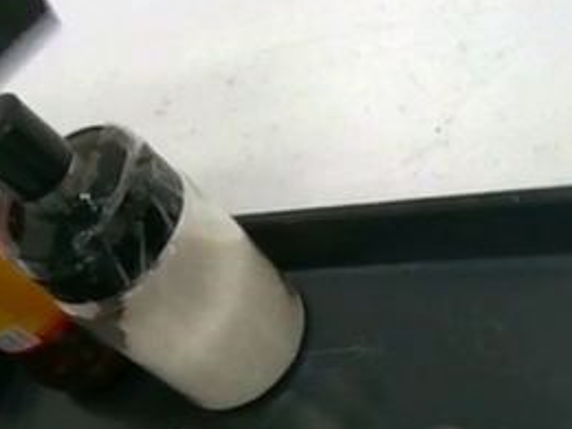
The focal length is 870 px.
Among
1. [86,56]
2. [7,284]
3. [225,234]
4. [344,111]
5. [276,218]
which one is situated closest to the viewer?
[225,234]

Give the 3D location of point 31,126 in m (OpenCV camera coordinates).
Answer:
(-0.075, -0.025, 0.268)

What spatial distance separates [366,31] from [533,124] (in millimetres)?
115

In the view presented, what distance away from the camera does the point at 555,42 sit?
1.220 ft

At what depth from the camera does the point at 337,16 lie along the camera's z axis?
45.4 cm

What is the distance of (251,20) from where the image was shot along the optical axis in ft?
1.60

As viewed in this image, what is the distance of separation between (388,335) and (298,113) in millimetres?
141

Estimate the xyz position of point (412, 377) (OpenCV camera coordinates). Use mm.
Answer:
(47, 60, 313)

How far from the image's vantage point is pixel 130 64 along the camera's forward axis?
1.716 feet

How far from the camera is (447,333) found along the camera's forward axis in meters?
0.32

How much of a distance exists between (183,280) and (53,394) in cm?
14.1

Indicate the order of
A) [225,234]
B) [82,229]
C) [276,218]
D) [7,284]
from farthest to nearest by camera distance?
[276,218] → [7,284] → [225,234] → [82,229]

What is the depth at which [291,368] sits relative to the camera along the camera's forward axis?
0.34m

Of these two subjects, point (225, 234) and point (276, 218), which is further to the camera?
point (276, 218)

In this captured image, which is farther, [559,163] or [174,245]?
[559,163]

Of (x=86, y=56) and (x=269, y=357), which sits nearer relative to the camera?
(x=269, y=357)

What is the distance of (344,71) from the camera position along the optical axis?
428 millimetres

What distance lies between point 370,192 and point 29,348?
156 mm

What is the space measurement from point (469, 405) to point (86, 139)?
15.6cm

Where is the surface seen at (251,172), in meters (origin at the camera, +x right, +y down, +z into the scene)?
(-0.016, -0.019, 0.420)

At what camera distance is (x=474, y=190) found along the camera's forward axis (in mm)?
348

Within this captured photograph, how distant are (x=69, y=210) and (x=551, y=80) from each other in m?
0.20

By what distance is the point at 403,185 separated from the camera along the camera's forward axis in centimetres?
36.8
